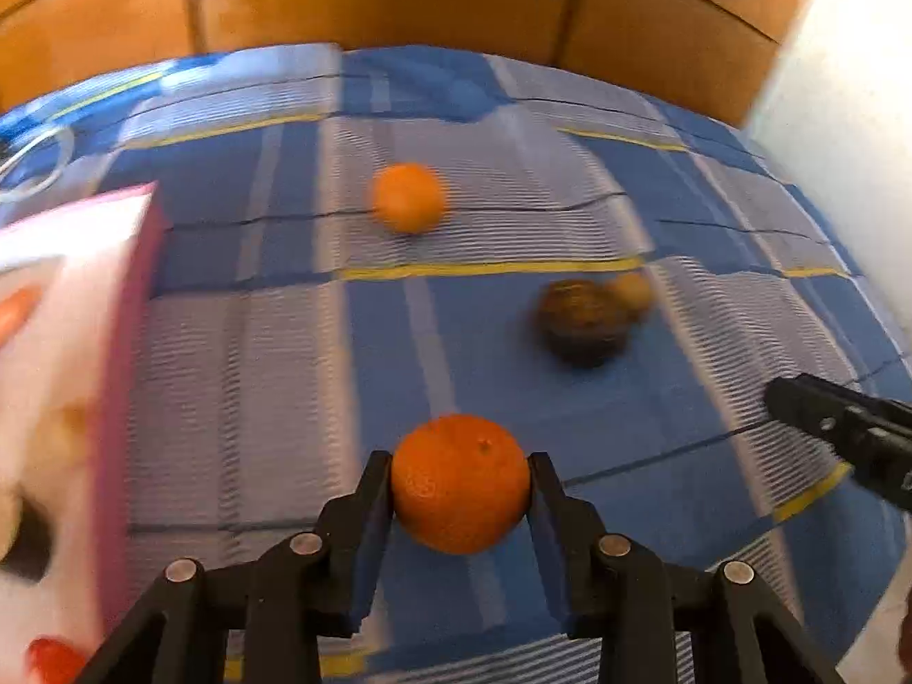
gripper aperture needed for the orange located at (459, 469), in inches? Leave out the unit.
=> 1.4
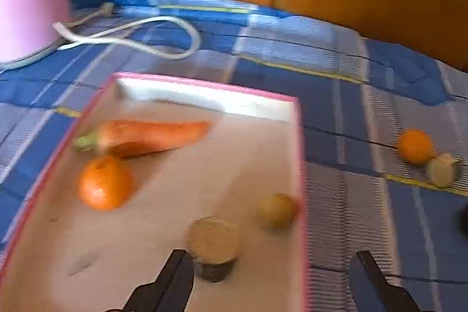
gripper aperture needed for the carrot, in inches? Leave out the unit.
=> 1.0
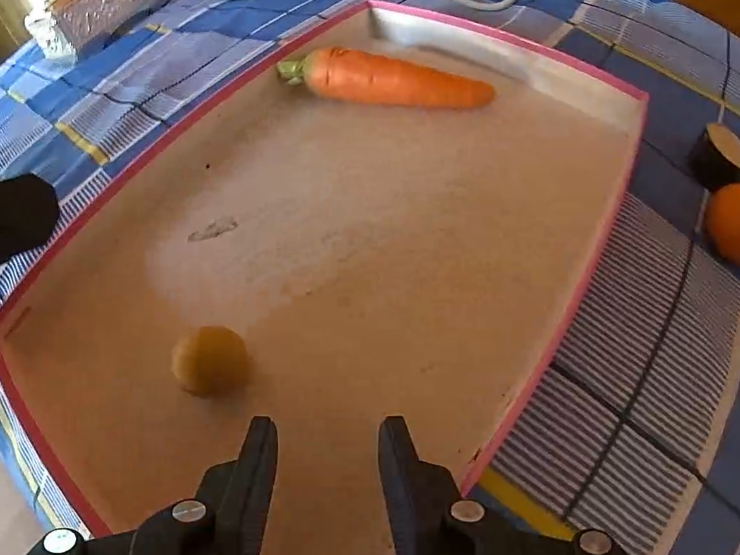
gripper aperture needed for the yellowish fruit located at (208, 357), in inches? Leave out the unit.
=> 1.1
